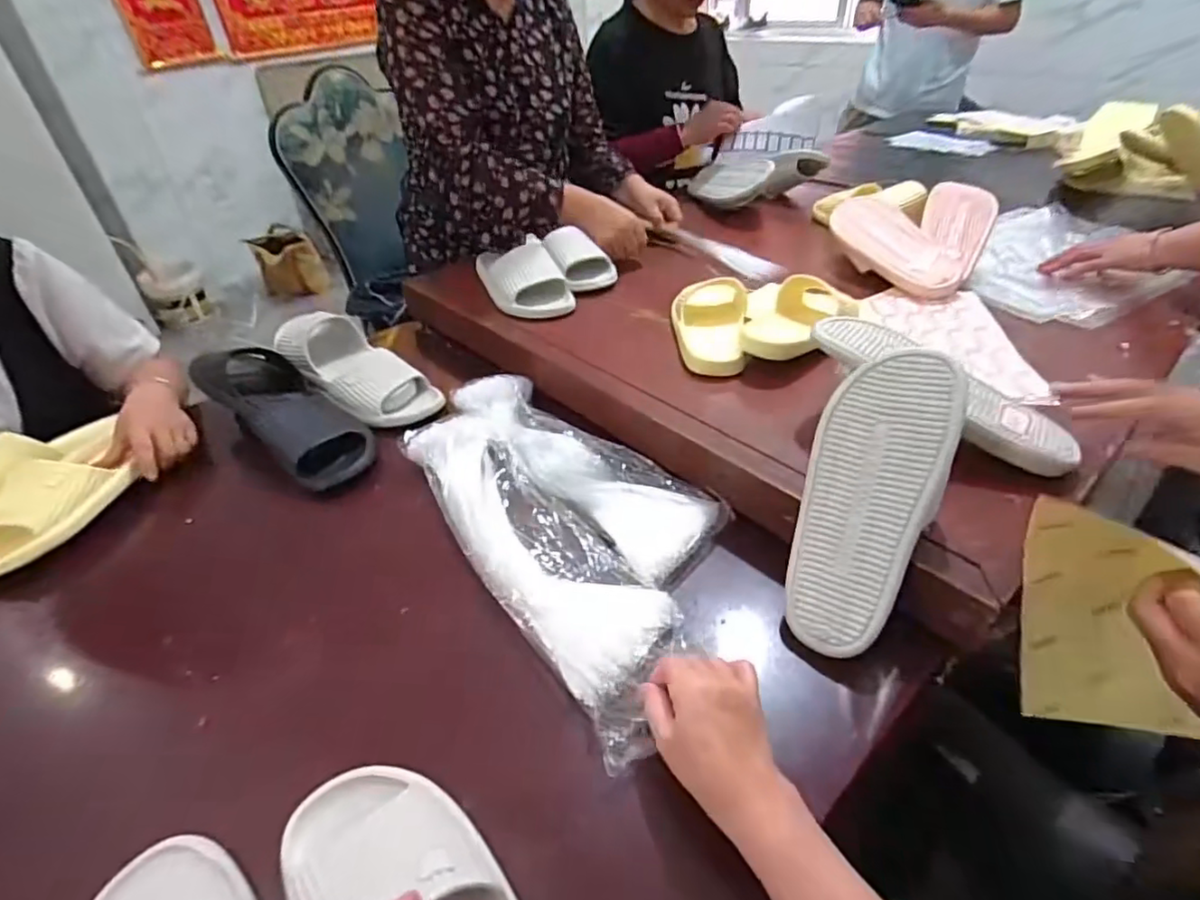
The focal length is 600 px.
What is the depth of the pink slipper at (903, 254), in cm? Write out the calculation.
Edge pixels: (832, 211), (957, 289)
Physical size across the view ≈ 24.1 cm
Size in pixels = √((957 − 832)² + (289 − 211)²) = 147 px
Depth = focal length × physical size ÷ size in pixels = 600 × 24.1 ÷ 147 = 98.4 cm
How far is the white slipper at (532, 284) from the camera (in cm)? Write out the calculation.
Edge pixels: (530, 238), (567, 315)
Physical size across the view ≈ 14.2 cm
Size in pixels = √((567 − 530)² + (315 − 238)²) = 85 px
Depth = focal length × physical size ÷ size in pixels = 600 × 14.2 ÷ 85 = 100.2 cm
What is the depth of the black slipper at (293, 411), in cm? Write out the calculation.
Edge pixels: (216, 351), (352, 480)
Physical size across the view ≈ 25.4 cm
Size in pixels = √((352 − 216)² + (480 − 351)²) = 187 px
Depth = focal length × physical size ÷ size in pixels = 600 × 25.4 ÷ 187 = 81.5 cm
